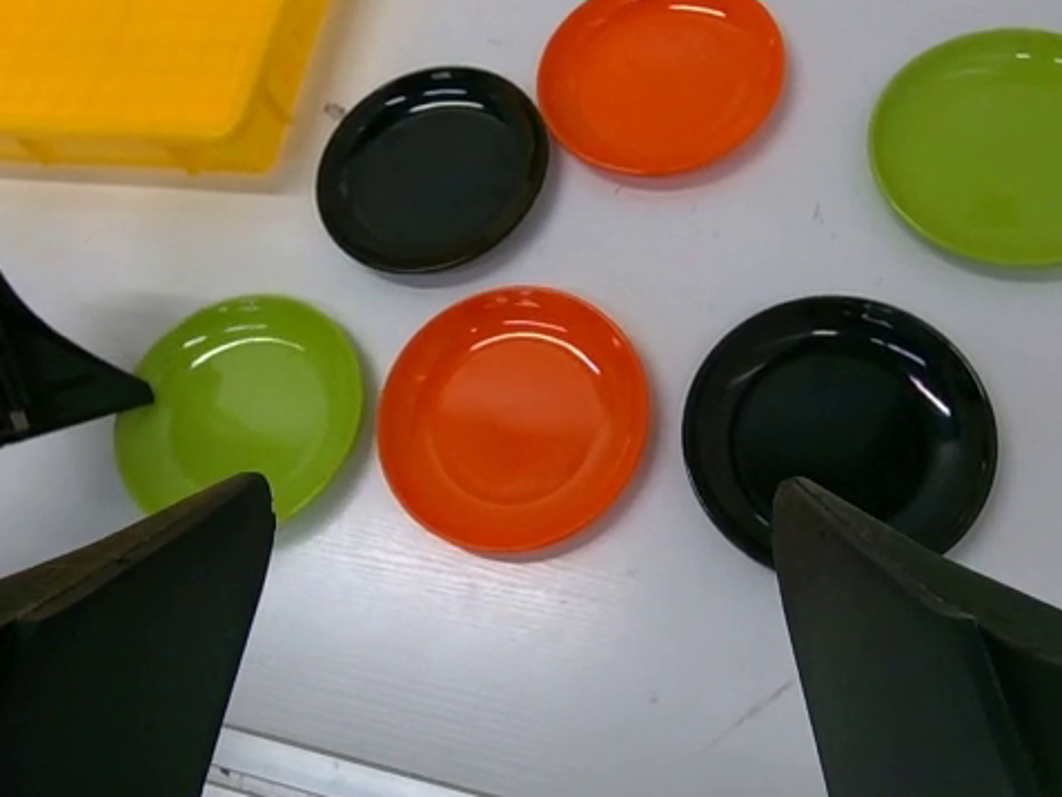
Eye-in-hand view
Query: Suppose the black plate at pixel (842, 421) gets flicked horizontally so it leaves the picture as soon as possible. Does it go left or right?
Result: right
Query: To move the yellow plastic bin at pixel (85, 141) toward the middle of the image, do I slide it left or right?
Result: right
